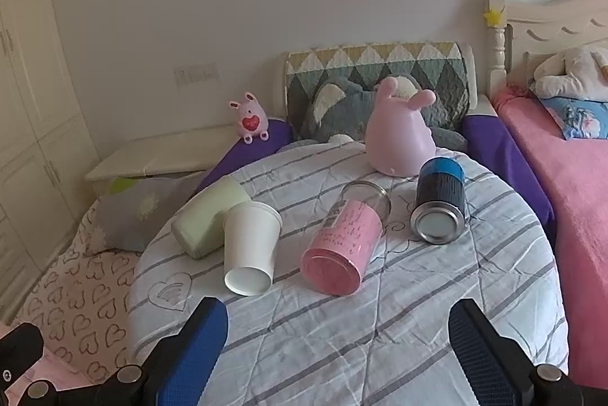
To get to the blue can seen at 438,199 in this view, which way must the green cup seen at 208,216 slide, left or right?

Right.

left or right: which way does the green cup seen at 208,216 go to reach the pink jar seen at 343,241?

Right.

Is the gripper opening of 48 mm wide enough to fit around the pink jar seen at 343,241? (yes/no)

No.

